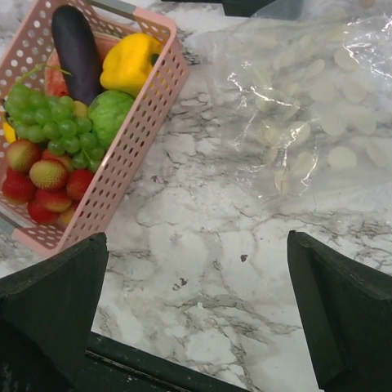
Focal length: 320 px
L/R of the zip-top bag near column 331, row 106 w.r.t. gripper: Right.
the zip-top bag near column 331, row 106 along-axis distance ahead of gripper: 246mm.
